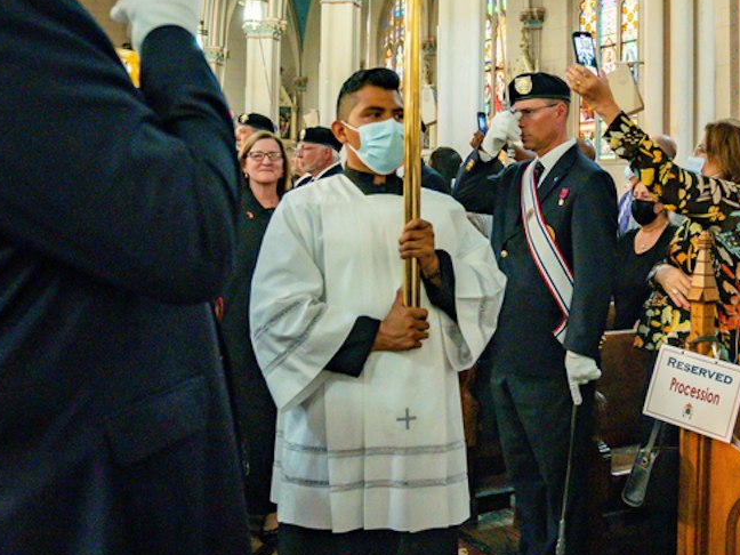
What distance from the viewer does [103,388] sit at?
39.4 inches

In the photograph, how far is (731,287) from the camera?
9.80ft

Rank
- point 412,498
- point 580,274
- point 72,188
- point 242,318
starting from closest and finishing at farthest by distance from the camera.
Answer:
point 72,188 < point 412,498 < point 580,274 < point 242,318

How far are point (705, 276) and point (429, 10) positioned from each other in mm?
16575

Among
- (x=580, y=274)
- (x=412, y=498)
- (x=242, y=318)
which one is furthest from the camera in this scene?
(x=242, y=318)

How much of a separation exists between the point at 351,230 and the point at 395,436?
0.52 meters

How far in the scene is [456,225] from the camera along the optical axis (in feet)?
7.77

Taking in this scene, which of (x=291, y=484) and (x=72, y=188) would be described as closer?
(x=72, y=188)

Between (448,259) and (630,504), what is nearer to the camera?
(448,259)

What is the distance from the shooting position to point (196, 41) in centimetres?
108

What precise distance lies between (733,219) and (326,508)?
1.66m

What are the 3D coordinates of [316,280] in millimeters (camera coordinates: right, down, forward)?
(-121, 1, 2296)

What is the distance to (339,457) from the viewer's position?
2256mm

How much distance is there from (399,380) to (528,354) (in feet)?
3.74

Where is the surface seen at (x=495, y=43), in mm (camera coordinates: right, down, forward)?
(2335, -4319, 16343)

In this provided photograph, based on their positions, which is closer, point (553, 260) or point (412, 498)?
point (412, 498)

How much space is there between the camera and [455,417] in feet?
7.51

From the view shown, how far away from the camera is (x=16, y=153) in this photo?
870 mm

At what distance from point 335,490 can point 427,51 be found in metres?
16.1

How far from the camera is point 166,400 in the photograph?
3.41 ft

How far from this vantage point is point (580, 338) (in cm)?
304

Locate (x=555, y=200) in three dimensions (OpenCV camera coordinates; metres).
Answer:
(0.69, -0.28, 3.26)

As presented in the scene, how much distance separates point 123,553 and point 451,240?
1.48 metres
